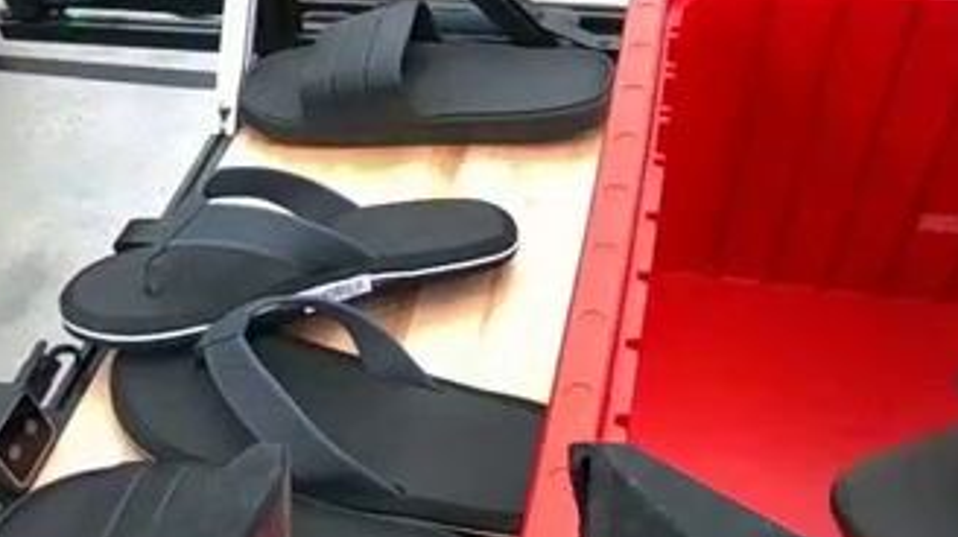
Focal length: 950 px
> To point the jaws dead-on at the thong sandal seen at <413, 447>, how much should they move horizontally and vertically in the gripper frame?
right: 2.7 centimetres / down: 18.9 centimetres
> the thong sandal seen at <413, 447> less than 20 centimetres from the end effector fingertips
no
